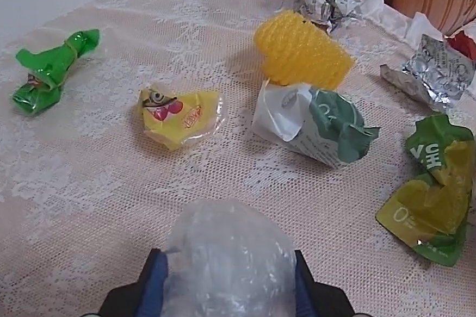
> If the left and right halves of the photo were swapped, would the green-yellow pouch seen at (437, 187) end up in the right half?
no
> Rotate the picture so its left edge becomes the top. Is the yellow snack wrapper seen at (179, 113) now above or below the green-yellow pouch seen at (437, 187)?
above
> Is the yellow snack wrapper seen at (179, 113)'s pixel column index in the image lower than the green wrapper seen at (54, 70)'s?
no
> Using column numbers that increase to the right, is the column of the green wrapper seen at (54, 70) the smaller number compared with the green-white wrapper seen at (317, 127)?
yes
